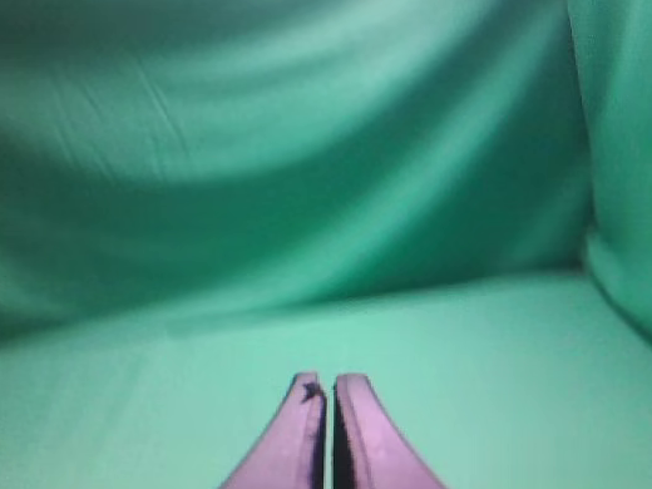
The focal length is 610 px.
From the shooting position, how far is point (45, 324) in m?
0.719

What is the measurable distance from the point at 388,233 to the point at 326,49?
0.712ft

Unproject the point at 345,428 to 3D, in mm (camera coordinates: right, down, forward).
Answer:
(3, 28, 93)

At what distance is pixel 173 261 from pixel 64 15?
27.4 cm

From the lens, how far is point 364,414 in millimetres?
97

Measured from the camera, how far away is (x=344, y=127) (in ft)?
2.141

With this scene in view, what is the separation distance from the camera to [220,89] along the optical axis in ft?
2.038

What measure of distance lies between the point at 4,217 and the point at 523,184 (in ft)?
1.877

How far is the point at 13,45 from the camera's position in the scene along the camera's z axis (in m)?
0.584

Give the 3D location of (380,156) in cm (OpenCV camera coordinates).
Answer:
(6.0, -9.7, 67.4)

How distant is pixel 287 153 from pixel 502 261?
29.9 cm

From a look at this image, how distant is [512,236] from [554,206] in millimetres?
60

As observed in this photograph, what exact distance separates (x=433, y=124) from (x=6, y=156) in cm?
44.4

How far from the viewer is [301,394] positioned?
0.104 meters

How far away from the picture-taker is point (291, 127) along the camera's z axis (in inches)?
25.42

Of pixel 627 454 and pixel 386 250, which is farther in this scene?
pixel 386 250

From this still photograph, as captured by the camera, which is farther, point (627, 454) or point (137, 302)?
point (137, 302)

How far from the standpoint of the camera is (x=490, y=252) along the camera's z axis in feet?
2.456

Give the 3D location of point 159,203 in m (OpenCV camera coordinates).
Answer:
(-0.180, -0.044, 0.668)

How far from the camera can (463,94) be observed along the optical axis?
0.658 metres

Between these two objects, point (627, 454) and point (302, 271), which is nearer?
point (627, 454)
